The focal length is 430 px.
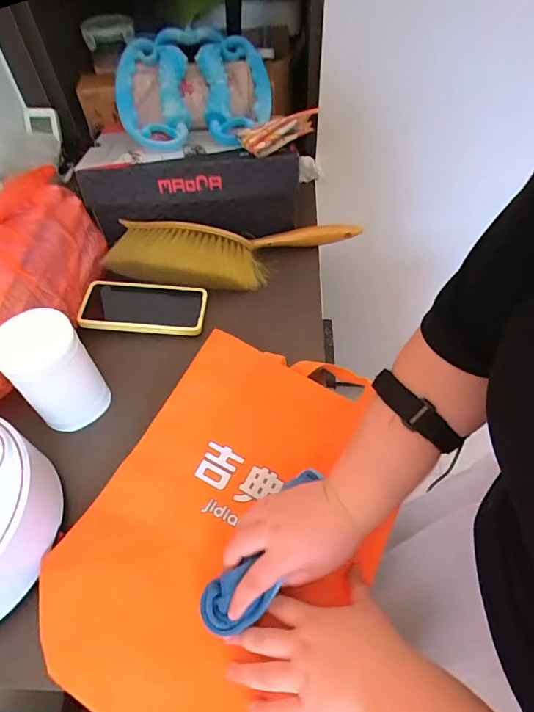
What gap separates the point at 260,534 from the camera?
379 millimetres

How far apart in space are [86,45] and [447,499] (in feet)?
3.131

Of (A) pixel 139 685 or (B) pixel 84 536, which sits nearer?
(A) pixel 139 685

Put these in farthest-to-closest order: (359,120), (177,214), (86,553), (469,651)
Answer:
1. (359,120)
2. (177,214)
3. (469,651)
4. (86,553)

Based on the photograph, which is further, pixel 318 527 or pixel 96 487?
pixel 96 487

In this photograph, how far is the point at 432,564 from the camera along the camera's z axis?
565 mm

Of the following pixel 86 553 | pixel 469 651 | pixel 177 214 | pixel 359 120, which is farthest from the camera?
pixel 359 120

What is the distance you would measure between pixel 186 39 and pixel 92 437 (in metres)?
0.623

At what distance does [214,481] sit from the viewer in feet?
1.513

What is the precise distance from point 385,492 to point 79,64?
958 millimetres

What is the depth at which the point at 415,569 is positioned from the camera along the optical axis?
620 mm

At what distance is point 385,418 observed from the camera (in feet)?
1.220

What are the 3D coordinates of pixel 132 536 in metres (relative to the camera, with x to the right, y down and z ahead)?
(-0.130, 0.175, 0.414)

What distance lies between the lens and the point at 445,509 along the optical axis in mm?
531

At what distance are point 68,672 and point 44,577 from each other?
0.078m

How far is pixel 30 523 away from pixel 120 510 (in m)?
0.080

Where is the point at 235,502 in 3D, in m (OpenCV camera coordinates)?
(-0.033, 0.154, 0.451)

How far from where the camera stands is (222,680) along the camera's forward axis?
0.359 metres

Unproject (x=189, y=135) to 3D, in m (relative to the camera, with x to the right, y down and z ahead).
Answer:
(-0.122, -0.347, 0.676)

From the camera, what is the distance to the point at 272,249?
0.681 meters

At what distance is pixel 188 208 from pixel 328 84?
35.3 cm

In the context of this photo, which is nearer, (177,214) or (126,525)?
(126,525)

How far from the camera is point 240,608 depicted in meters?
0.358
